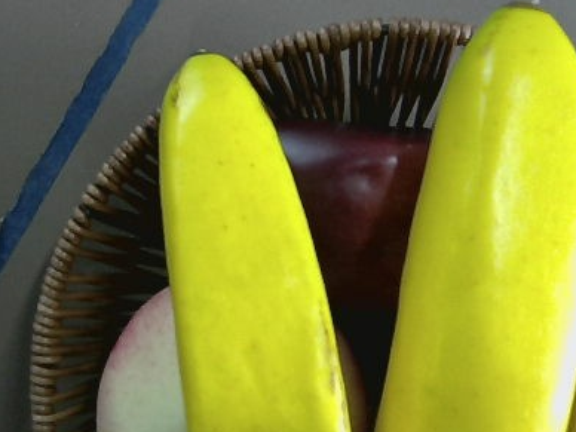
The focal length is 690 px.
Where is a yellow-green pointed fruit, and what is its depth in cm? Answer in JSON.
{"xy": [262, 374], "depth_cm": 15.4}
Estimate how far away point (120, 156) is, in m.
0.222
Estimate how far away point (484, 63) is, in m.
0.177
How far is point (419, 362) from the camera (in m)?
0.159
